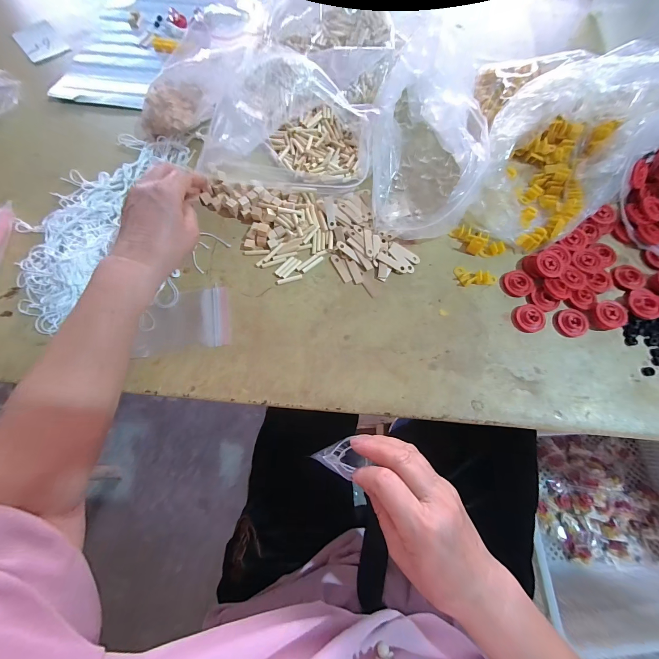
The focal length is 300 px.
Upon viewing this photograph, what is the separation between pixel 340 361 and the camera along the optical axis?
1.077 ft

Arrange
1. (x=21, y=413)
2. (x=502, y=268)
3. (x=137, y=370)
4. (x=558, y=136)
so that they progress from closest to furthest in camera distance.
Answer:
(x=21, y=413)
(x=137, y=370)
(x=502, y=268)
(x=558, y=136)

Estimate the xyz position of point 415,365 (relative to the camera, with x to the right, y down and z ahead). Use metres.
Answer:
(0.093, 0.038, 0.326)

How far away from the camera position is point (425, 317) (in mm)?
343

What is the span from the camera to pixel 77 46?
487mm

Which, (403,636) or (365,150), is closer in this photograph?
(403,636)

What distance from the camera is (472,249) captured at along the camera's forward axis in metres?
0.36

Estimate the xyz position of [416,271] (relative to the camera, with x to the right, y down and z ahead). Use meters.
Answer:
(0.104, -0.070, 0.360)

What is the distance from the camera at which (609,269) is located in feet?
1.19

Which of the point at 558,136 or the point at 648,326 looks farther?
the point at 558,136

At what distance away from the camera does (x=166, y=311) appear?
33.8cm

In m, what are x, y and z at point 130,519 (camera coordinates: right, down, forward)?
(-0.620, 0.592, 0.938)

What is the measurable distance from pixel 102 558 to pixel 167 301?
1036 millimetres

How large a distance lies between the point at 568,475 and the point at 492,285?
3.181 ft

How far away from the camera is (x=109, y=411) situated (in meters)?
0.27

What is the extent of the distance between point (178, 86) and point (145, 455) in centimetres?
102.3

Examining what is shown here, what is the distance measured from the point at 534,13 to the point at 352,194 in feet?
1.62

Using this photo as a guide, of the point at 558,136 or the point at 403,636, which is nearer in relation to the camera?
the point at 403,636

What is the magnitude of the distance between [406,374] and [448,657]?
239mm

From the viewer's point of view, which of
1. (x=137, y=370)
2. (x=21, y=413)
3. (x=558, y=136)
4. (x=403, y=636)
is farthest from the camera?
(x=558, y=136)

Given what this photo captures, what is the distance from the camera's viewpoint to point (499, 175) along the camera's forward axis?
0.34m

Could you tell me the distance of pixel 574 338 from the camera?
33.5cm

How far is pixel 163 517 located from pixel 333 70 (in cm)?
119.4
